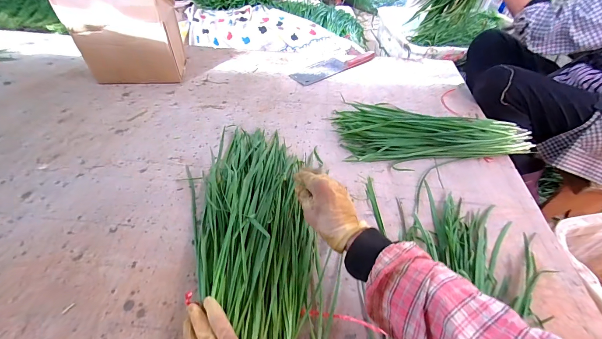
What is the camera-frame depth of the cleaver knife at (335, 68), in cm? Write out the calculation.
Opposite edges: (296, 82), (372, 51)
Physical span parallel to the image plane ≈ 25.7 cm
Apparent span = √((372 − 296)² + (82 − 51)²) = 82 px
Focal length ≈ 280 px
Distance = focal length × physical span / apparent span = 280 × 25.7 / 82 = 87.8 cm
